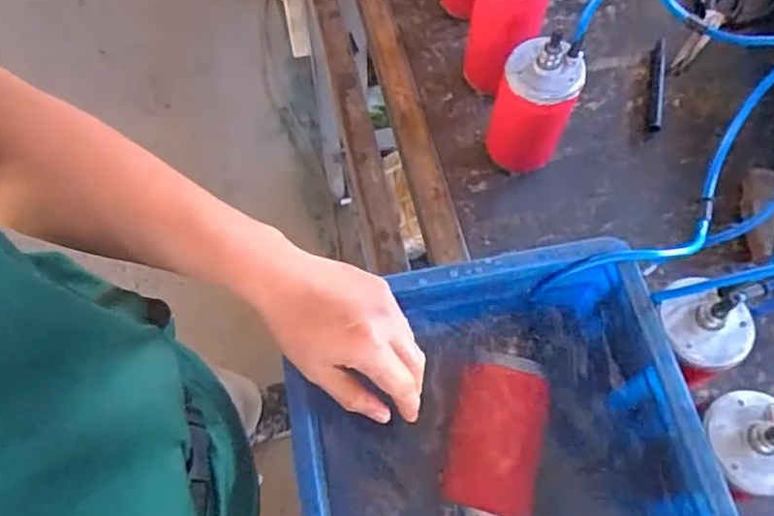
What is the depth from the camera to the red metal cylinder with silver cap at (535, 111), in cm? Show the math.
Edges: (561, 33), (504, 170)
Real size parallel to the image plane ≈ 15.3 cm
Size in pixels = √((561 - 504)² + (170 - 33)²) = 148 px
Focal length ≈ 640 px
Depth = focal length · real size / size in pixels = 640 · 15.3 / 148 = 66.2 cm
